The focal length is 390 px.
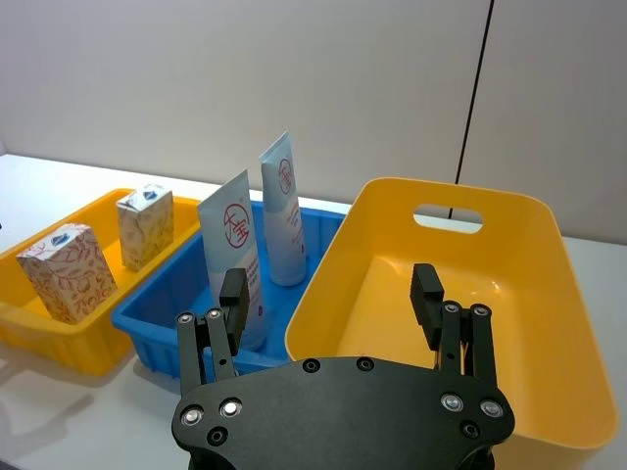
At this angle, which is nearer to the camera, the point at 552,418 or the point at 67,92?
the point at 552,418

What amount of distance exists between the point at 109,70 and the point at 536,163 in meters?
0.700

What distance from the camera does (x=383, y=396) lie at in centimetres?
11.2

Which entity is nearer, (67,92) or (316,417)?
(316,417)

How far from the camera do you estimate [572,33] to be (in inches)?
17.05

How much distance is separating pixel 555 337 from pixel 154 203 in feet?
1.374

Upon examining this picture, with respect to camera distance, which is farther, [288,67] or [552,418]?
[288,67]

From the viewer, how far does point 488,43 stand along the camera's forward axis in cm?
46.5

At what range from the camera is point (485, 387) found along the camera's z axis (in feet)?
0.379

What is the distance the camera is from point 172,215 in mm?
486

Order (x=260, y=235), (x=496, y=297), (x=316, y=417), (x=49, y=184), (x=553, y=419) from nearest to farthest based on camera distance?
1. (x=316, y=417)
2. (x=553, y=419)
3. (x=496, y=297)
4. (x=260, y=235)
5. (x=49, y=184)

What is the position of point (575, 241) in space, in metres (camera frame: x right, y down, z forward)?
(0.375, 0.012, 0.549)

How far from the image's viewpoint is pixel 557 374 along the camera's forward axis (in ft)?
0.934

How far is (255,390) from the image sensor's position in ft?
0.383

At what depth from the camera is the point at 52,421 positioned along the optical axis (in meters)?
0.332

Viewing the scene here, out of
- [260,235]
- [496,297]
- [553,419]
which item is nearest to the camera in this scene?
[553,419]

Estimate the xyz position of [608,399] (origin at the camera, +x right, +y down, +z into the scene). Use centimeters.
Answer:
(16.2, 9.2, 21.0)

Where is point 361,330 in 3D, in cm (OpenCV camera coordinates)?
(4.9, 10.2, 40.3)

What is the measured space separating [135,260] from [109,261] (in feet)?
0.195

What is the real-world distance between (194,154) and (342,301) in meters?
0.455

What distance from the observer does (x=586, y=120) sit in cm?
46.9

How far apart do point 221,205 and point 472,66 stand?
0.381m

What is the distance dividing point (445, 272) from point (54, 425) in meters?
0.425
